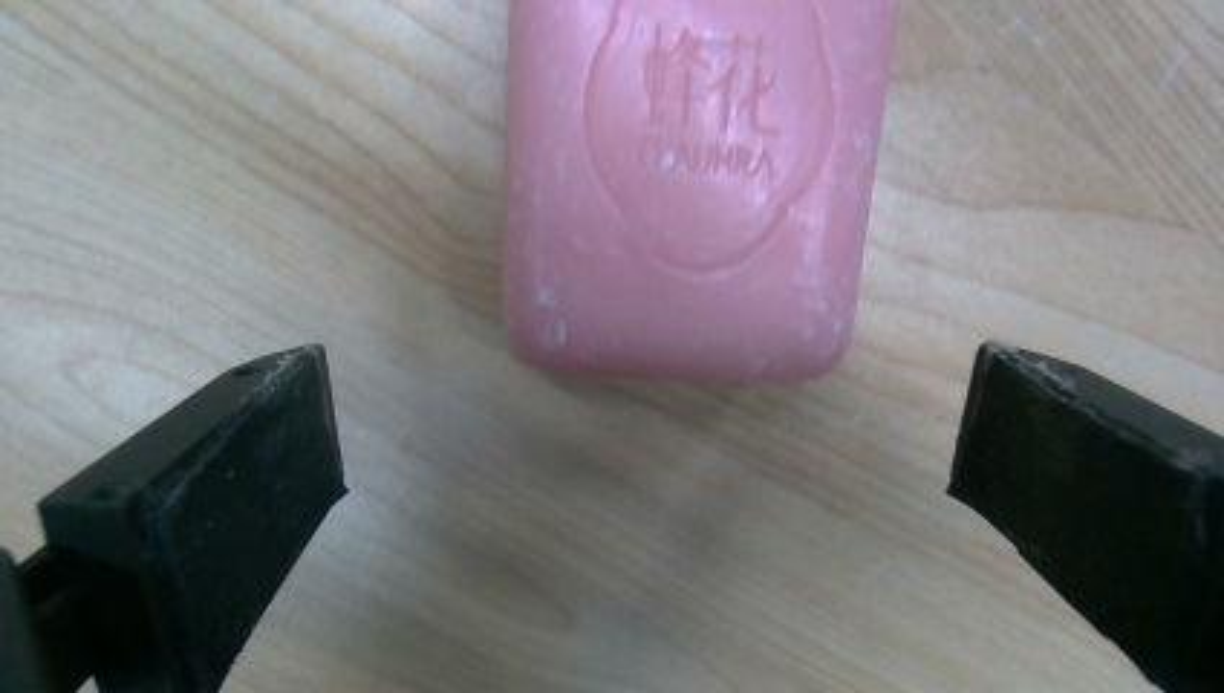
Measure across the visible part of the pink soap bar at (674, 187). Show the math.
Actual span ≈ 4.9 cm
Edge pixels: (508, 185), (871, 191)
Apparent span = sqrt((871 - 508)^2 + (191 - 185)^2) = 363 px
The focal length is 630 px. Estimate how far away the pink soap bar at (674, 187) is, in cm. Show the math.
Distance = focal length * actual span / apparent span = 630 * 4.9 / 363 = 8.5 cm
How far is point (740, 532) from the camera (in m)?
0.13
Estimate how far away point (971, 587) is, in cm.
13.3
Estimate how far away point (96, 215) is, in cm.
10.3
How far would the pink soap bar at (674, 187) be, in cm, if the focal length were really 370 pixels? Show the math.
Distance = focal length * actual span / apparent span = 370 * 4.9 / 363 = 5.0 cm
